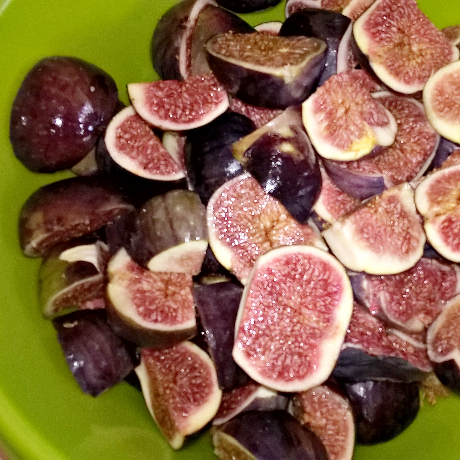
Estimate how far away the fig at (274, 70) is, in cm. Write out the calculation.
Edges: (206, 54), (325, 63)
Real span ≈ 5.9 cm
Apparent span = sqrt((325 - 206)^2 + (63 - 54)^2) = 119 px
Focal length ≈ 650 px
Depth = focal length * real span / apparent span = 650 * 5.9 / 119 = 32.2 cm
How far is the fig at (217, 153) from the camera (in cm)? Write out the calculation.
Edges: (206, 124), (206, 204)
Real span ≈ 4.0 cm
Apparent span = 204 - 124 = 80 px
Depth = focal length * real span / apparent span = 650 * 4.0 / 80 = 32.5 cm
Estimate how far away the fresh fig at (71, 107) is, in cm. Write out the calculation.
Edges: (64, 56), (64, 169)
Real span ≈ 5.6 cm
Apparent span = 169 - 56 = 113 px
Depth = focal length * real span / apparent span = 650 * 5.6 / 113 = 32.2 cm
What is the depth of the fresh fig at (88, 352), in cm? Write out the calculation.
Edges: (75, 311), (109, 388)
Real span ≈ 4.0 cm
Apparent span = sqrt((109 - 75)^2 + (388 - 311)^2) = 84 px
Depth = focal length * real span / apparent span = 650 * 4.0 / 84 = 31.0 cm
